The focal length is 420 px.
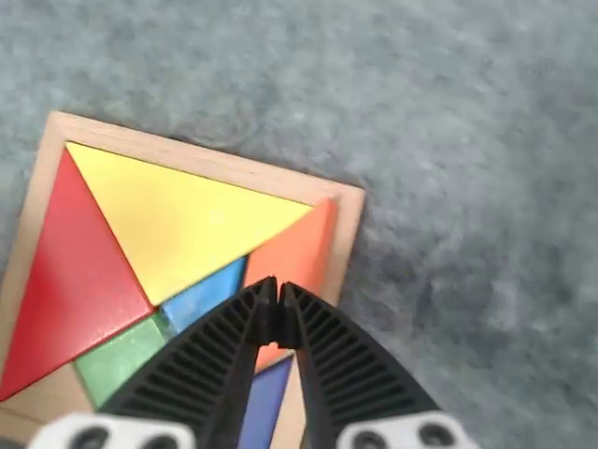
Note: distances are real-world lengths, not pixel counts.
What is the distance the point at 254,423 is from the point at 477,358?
8.2 centimetres

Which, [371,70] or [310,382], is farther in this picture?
[371,70]

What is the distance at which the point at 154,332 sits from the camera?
15.1 cm

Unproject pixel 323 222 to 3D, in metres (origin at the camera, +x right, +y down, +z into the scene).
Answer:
(0.005, -0.001, 0.148)

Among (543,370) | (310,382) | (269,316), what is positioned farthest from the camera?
(543,370)

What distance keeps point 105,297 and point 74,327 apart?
0.62 inches

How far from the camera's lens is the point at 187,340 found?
3.82 inches

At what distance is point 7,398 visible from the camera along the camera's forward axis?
15.6 centimetres

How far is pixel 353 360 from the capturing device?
9.3cm

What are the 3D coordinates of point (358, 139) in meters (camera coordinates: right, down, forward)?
(0.019, -0.032, 0.158)

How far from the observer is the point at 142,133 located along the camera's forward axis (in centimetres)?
15.6

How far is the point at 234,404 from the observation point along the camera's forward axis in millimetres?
91

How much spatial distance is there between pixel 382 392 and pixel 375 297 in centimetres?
6.9

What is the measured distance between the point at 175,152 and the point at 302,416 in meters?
0.104

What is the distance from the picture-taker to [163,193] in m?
0.153

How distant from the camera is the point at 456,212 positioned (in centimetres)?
15.2

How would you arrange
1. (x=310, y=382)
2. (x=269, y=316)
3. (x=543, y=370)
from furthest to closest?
1. (x=543, y=370)
2. (x=269, y=316)
3. (x=310, y=382)

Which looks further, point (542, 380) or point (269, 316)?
point (542, 380)

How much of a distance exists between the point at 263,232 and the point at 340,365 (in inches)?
2.64

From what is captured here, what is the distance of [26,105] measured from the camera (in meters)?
0.175

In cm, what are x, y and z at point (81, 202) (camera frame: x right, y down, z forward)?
(-8.3, -0.8, 15.5)

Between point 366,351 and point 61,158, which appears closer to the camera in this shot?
point 366,351
